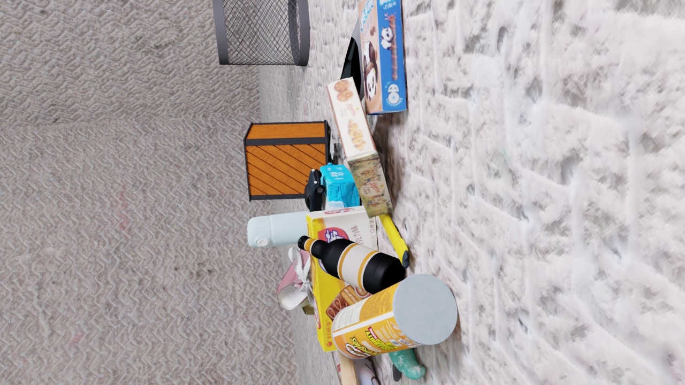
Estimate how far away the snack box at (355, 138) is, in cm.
69.4
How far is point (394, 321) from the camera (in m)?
0.573
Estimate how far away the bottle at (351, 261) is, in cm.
72.5
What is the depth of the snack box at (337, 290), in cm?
83.4
